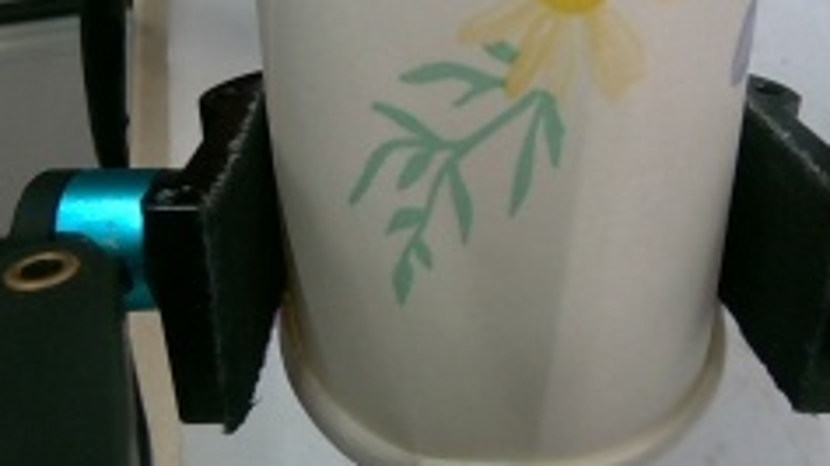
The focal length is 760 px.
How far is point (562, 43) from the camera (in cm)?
7.1
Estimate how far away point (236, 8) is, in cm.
31.0
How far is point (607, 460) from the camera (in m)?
0.086
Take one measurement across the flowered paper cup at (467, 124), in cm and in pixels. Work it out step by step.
True size ≈ 5.2 cm
Edge pixels: (271, 124), (740, 124)
Size in the image = 740 − 271 = 469 px
